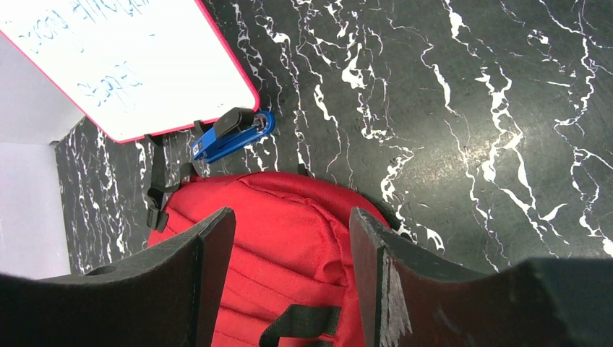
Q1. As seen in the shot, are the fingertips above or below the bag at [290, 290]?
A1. Above.

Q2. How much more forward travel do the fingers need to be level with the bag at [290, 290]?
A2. 0.8 in.

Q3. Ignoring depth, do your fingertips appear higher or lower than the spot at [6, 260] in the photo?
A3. Higher.

